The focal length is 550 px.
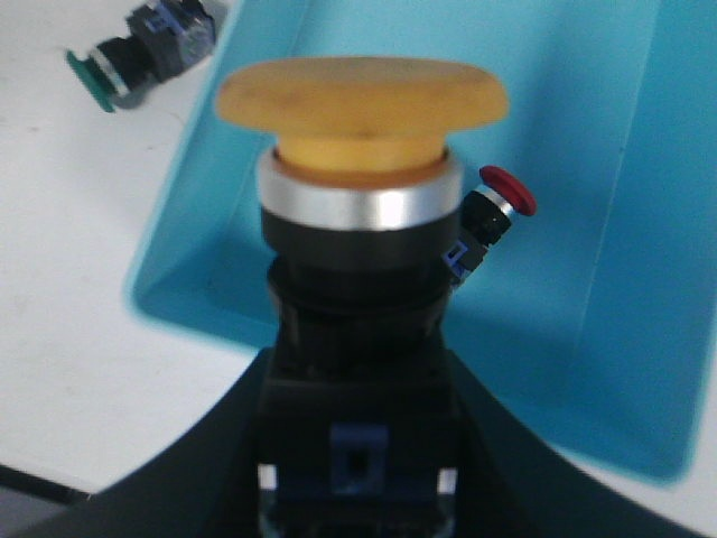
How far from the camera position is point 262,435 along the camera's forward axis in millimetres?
80

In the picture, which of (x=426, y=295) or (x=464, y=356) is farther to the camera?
(x=464, y=356)

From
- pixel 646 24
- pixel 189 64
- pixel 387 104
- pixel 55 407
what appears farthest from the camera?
pixel 646 24

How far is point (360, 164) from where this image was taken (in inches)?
3.08

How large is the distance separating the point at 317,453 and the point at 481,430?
0.081 ft

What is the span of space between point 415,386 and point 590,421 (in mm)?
238

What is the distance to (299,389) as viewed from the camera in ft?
0.28

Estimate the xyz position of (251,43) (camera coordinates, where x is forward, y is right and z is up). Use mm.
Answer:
(264, -49, 101)

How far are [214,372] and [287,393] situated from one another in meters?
0.24

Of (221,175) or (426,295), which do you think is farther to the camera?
(221,175)

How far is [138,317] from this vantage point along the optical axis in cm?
21.7

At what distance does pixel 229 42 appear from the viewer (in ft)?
0.77

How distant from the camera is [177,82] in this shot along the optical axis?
33.3cm

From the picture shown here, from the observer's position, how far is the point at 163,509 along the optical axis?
6.1 centimetres

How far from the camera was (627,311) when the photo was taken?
0.954 feet

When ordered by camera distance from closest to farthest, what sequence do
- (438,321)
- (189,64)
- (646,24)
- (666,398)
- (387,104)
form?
1. (387,104)
2. (438,321)
3. (666,398)
4. (189,64)
5. (646,24)

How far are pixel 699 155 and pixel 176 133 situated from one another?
282 millimetres

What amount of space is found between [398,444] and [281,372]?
22 millimetres

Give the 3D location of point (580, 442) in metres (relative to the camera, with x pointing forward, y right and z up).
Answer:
(0.244, 0.099, -0.082)

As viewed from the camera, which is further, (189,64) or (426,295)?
(189,64)

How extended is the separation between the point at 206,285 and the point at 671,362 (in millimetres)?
238

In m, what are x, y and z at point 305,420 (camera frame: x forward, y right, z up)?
(0.083, -0.008, -0.025)

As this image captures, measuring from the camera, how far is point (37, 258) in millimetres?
314
